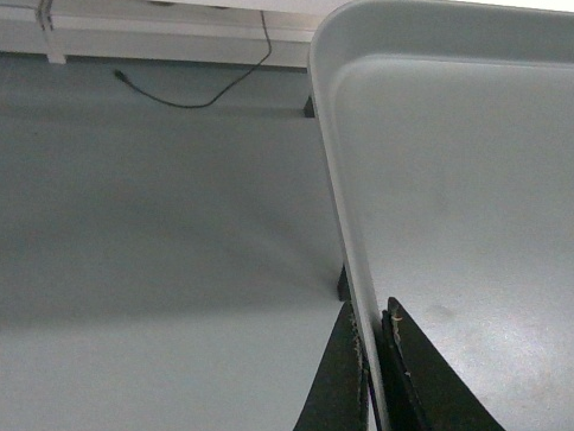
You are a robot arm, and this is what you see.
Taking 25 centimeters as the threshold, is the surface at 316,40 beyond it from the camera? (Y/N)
N
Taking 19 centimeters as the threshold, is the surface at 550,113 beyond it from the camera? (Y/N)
N
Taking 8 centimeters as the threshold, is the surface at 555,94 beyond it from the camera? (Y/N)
Y
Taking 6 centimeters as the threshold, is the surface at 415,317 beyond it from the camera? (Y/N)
Y
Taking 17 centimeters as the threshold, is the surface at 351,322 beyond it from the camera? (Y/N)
N
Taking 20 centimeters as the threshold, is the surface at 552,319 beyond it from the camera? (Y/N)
N
